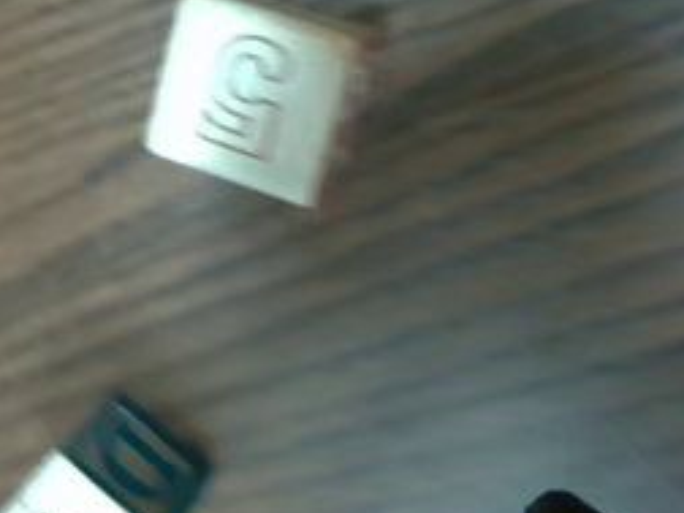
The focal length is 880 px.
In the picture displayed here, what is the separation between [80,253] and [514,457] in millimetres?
102

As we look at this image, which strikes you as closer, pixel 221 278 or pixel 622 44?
pixel 622 44

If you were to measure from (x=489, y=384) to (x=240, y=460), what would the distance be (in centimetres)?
5.9

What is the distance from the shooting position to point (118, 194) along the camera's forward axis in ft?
0.61

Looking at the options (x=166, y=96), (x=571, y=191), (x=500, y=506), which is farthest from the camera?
(x=500, y=506)

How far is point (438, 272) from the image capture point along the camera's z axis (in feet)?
0.59

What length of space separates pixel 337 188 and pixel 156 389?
6.4 centimetres

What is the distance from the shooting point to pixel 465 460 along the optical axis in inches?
7.45

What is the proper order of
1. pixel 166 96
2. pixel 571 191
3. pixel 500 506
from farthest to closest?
pixel 500 506
pixel 571 191
pixel 166 96

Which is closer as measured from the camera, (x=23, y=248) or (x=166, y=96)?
(x=166, y=96)

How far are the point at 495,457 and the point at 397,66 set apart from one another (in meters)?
0.08

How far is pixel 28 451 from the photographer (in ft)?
0.69

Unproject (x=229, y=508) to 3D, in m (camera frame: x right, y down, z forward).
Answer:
(-0.026, 0.058, 0.204)

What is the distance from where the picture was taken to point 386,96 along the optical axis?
170mm

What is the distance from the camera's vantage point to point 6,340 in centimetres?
20.2

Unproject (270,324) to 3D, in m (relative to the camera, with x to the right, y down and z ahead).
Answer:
(-0.016, 0.014, 0.188)

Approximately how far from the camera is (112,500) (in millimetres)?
173

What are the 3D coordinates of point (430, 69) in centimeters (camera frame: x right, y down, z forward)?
(1.6, -3.5, 16.8)

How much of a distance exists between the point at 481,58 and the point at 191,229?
69 mm

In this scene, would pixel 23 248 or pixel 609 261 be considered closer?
pixel 609 261

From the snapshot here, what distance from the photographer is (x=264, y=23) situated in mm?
140

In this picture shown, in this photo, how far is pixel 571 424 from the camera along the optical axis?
183 millimetres
